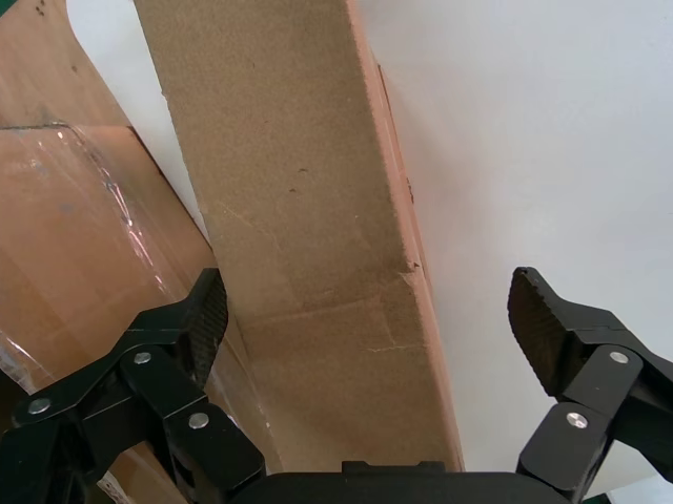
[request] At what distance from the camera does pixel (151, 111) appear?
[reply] approximately 31.0 centimeters
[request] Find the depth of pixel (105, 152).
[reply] approximately 28.2 centimeters
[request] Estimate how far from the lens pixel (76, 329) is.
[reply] approximately 20.0 centimeters
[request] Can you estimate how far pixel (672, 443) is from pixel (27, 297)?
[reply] approximately 22.1 centimeters
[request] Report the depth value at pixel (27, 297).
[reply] approximately 18.7 centimeters
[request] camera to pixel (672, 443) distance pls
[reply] approximately 9.9 centimeters
